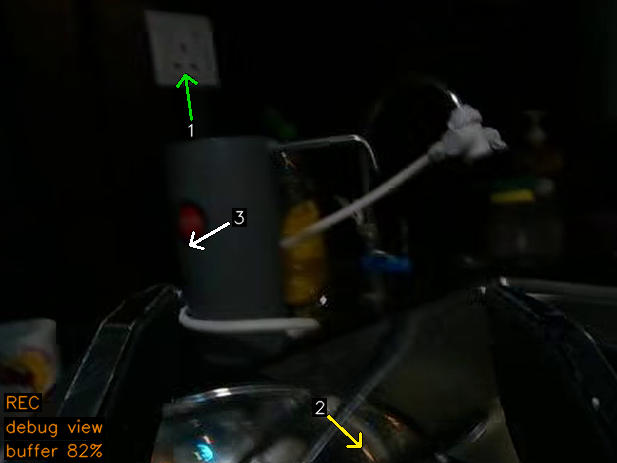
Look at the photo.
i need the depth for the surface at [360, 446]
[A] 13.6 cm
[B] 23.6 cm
B
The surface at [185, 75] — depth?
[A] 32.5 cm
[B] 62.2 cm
B
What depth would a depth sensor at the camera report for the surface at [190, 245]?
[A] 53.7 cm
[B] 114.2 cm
A
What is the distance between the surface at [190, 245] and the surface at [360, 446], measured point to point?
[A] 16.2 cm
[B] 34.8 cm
B
